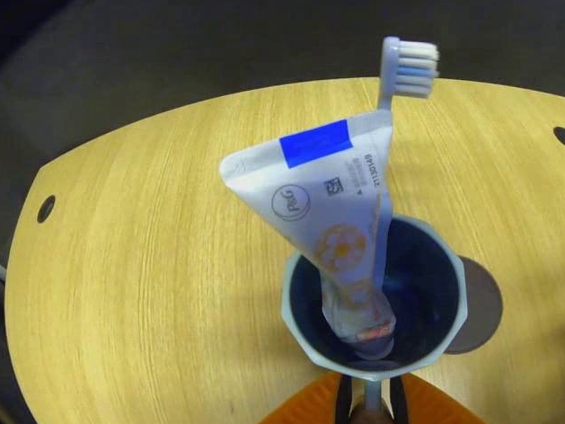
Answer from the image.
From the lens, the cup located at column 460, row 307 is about 0.091 m away.
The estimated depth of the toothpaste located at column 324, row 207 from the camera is 0.080 m.
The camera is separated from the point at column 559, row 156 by 0.265 m.
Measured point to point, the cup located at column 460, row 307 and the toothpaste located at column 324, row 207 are 0.074 m apart.
